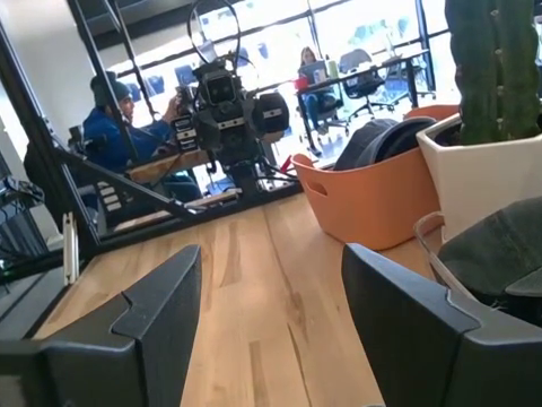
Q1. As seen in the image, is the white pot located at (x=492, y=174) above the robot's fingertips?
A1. Yes.

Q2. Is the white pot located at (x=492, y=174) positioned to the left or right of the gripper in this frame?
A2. Pretty sure it's right.

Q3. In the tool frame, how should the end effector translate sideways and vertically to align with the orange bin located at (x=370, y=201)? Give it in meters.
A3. To line the gripper up with the orange bin located at (x=370, y=201) in its own frame, it should move 0.142 m right and 0.098 m down.

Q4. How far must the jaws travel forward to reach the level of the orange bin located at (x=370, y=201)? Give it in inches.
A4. 12.7 in.

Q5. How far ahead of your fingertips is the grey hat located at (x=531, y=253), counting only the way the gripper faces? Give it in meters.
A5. That'd be 0.094 m.

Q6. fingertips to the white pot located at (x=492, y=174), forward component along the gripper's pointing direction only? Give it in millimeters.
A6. It's 211 mm.

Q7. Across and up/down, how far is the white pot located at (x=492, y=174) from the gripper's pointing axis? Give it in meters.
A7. To center the white pot located at (x=492, y=174) on the tool axis, the gripper moves 0.206 m right and 0.032 m down.

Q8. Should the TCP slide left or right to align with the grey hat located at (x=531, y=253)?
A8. The grey hat located at (x=531, y=253)? right.

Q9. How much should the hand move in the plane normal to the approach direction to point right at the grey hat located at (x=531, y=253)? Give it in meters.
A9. To center the grey hat located at (x=531, y=253) on the tool axis, the gripper moves 0.158 m right and 0.047 m down.

